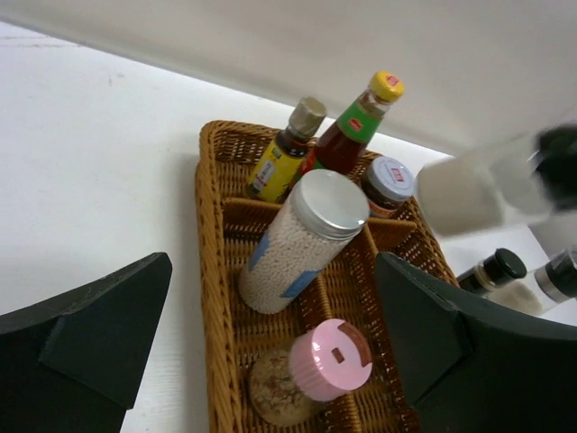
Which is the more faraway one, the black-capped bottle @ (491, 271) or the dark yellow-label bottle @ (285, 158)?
black-capped bottle

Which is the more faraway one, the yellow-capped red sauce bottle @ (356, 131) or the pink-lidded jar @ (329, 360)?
yellow-capped red sauce bottle

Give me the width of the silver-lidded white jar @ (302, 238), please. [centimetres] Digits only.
5.7

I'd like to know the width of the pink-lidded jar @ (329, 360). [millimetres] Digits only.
47

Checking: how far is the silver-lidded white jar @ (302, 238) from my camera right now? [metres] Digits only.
0.256

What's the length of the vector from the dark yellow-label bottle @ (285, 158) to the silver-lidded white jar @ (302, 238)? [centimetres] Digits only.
12.1

